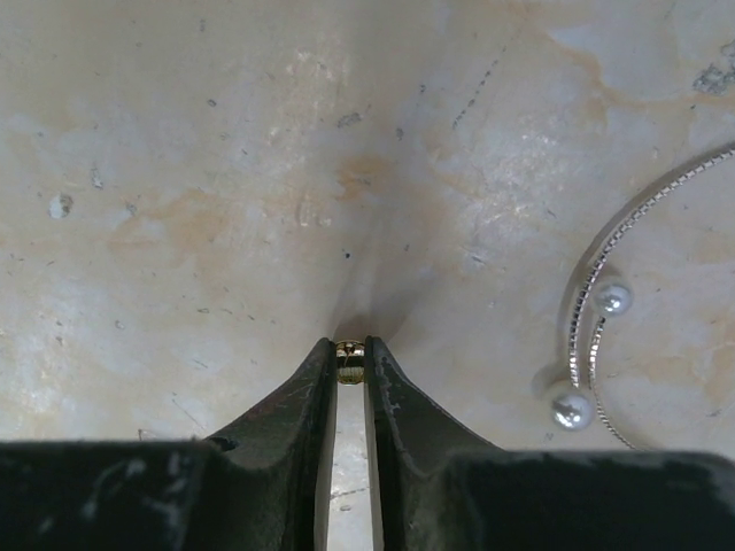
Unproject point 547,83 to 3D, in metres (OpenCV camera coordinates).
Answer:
(0.043, -0.046, 0.118)

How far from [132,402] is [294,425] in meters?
0.110

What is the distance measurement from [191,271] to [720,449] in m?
0.178

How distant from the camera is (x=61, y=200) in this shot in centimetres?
13.8

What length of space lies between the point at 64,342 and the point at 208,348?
0.048 meters

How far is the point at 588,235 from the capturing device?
5.25 inches

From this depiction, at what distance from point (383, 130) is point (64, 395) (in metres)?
0.139

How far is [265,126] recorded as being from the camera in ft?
0.415

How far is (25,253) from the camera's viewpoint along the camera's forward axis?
14.6cm

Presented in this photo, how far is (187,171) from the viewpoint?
0.435ft

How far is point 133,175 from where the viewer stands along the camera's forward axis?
0.134 m

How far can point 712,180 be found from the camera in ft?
0.412

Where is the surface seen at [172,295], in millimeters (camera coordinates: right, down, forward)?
(-59, 6, 149)

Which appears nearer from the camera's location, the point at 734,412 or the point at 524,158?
the point at 524,158

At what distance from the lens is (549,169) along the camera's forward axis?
0.416ft

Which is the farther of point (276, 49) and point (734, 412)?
point (734, 412)

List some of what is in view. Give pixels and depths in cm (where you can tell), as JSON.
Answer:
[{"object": "thin silvery wire hoop", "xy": [610, 245]}, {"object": "tiny gold earring", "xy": [348, 363], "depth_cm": 14.8}]

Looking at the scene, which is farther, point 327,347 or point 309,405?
point 327,347
